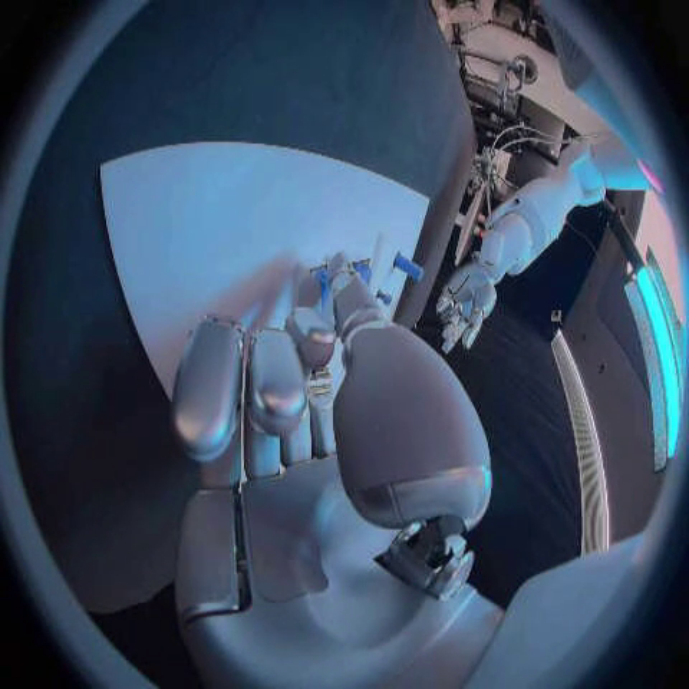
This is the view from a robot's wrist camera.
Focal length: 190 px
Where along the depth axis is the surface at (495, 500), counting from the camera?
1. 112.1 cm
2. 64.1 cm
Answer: 2
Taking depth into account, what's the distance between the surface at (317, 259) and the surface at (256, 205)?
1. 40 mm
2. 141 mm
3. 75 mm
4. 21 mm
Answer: 3
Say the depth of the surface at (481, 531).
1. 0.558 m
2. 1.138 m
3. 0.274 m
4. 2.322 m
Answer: 1
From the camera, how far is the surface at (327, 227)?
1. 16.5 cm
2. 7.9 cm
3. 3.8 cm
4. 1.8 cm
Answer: 1
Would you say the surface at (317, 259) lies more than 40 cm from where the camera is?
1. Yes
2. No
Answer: 2
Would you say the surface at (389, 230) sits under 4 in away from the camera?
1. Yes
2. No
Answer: 2
